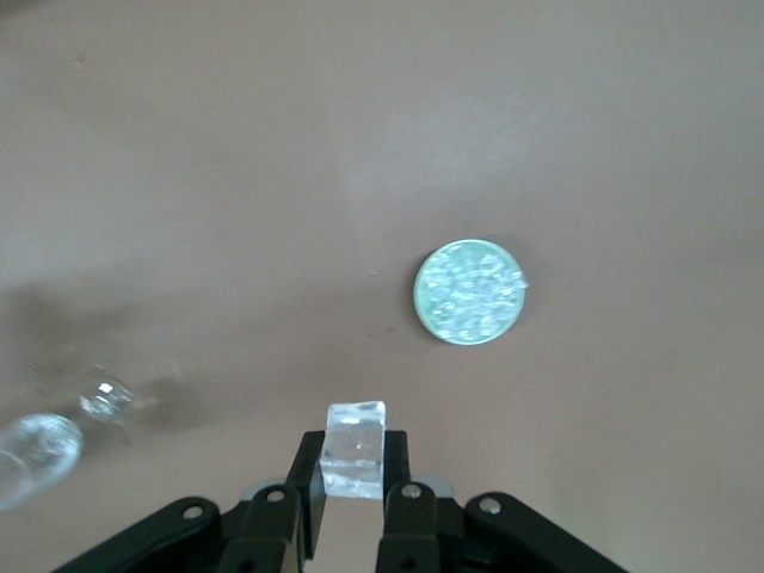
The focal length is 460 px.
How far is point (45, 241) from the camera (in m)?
0.620
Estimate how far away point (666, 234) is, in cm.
62.3
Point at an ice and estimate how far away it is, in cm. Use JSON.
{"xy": [353, 442], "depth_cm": 14.8}
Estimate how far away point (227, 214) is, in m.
0.615
